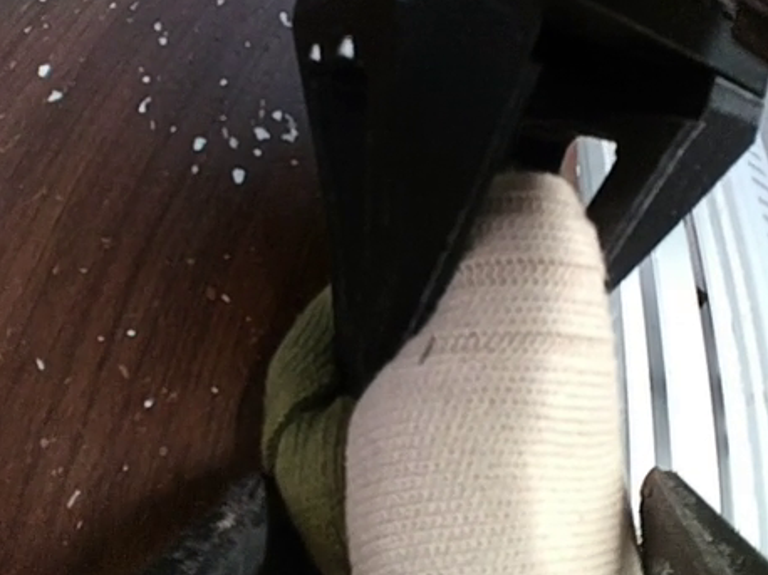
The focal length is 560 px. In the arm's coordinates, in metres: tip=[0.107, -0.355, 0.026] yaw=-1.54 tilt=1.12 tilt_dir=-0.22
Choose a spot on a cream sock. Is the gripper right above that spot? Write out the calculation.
Cream sock: pixel (490, 493)
Spot straight below the gripper: (459, 503)
Error right in the image ≈ -0.009 m (measured in the arm's xy plane; from this camera angle, the point appears right of the landing spot)
Error up in the image ≈ -0.002 m
Image right, in the arm's axes = (cos(yaw), sin(yaw)) = (cos(-1.54), sin(-1.54)) = (0.031, -1.000)
Image up, in the arm's axes = (-sin(yaw), cos(yaw)) = (1.000, 0.031)
Move = error right · image right + error up · image up = -0.009 · (0.031, -1.000) + (-0.002) · (1.000, 0.031) = (-0.002, 0.009) m
Goal = tip + move = (0.107, -0.355) + (-0.002, 0.009) = (0.105, -0.346) m
Length of the move = √((-0.002)² + 0.009²) = 0.009 m
Lined up (within 0.02 m)? 0.009 < 0.02, so yes
